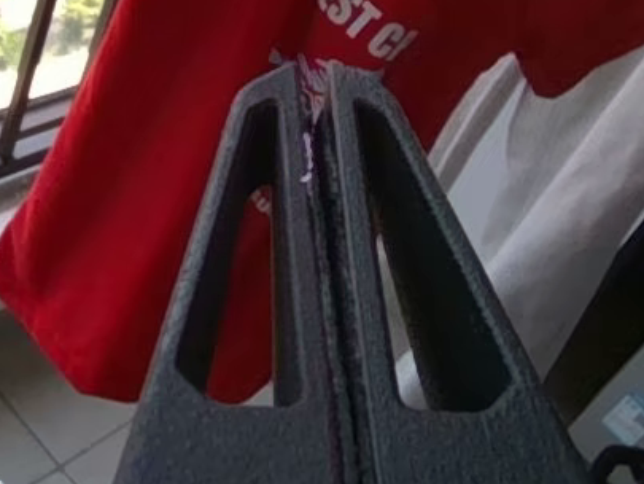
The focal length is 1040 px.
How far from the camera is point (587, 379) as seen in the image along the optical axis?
182.5 cm

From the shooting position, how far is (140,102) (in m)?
0.72

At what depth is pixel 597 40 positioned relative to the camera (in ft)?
2.31

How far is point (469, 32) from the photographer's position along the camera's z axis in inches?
27.42

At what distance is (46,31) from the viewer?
1.32 m

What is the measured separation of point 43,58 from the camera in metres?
1.37

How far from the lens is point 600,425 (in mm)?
1745
